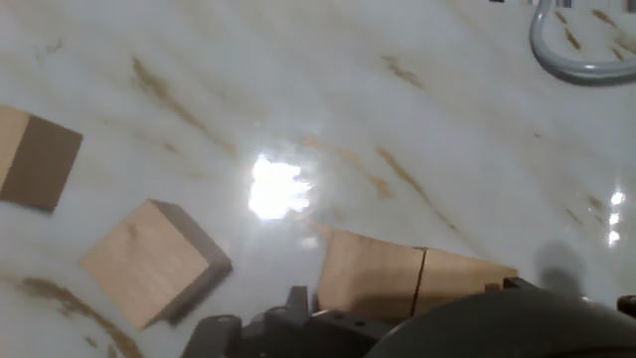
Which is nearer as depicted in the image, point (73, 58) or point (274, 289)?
point (274, 289)

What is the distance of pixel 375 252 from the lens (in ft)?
0.771

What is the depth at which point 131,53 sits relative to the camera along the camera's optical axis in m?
0.300

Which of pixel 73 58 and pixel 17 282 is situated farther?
pixel 73 58

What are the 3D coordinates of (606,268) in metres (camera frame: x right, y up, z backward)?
(0.176, -0.054, -0.281)

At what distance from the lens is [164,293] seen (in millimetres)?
230

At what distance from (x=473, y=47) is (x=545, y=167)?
9.1 cm

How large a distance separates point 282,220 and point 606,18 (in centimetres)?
25.5

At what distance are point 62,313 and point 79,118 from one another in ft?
0.403

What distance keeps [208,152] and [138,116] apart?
5.2 cm

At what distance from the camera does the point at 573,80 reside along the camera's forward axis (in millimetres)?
297

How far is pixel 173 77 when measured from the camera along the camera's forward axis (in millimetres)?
297

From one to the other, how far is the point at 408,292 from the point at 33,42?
29.0 centimetres

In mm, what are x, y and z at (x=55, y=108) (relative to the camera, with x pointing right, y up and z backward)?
(-176, 47, -294)

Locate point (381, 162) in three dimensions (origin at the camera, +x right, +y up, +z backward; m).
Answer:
(0.037, 0.012, -0.290)

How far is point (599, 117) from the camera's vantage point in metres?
0.293

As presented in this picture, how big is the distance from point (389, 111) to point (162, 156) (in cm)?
15.0

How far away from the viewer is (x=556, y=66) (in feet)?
0.949

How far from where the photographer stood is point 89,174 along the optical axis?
289mm

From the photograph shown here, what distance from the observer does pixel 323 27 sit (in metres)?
0.302
